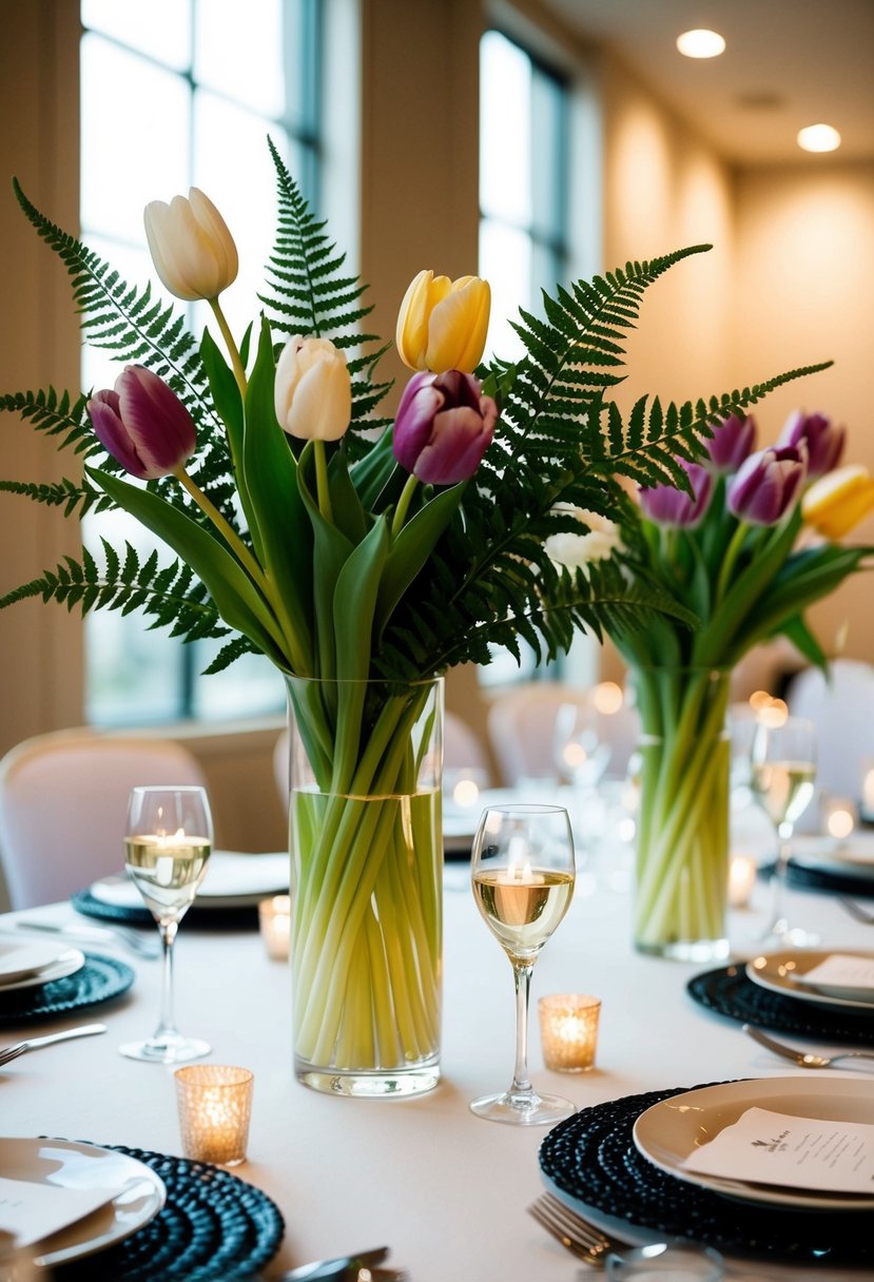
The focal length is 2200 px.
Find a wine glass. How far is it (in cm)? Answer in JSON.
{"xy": [522, 926], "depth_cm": 150.2}
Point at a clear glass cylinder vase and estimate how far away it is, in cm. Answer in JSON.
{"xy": [367, 885], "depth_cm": 156.9}
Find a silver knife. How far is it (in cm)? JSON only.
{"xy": [94, 935], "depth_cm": 199.9}
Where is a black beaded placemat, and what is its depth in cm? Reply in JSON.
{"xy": [149, 920], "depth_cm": 204.9}
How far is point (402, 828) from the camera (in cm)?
158.0
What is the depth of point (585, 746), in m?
2.819
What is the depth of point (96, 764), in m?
2.594
